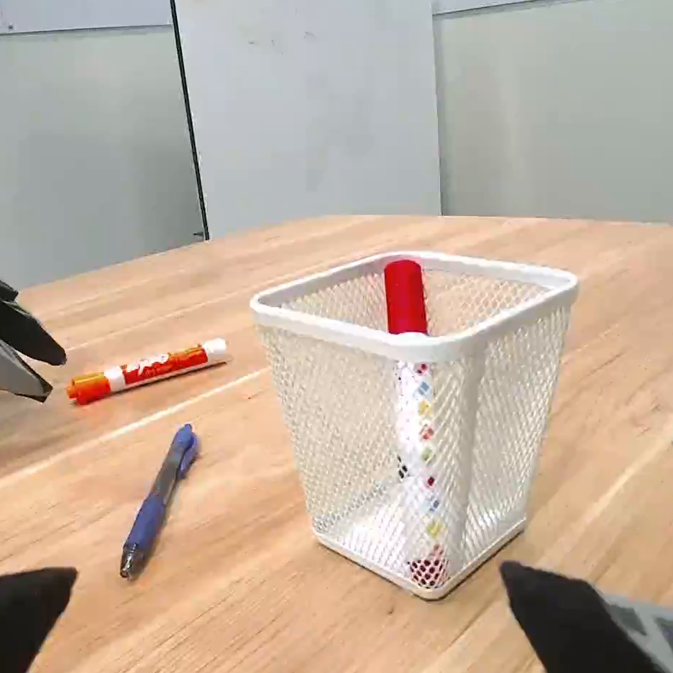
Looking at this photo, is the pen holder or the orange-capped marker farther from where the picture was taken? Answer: the orange-capped marker
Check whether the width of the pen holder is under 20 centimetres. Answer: yes
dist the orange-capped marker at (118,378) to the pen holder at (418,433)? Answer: approx. 31.3 centimetres
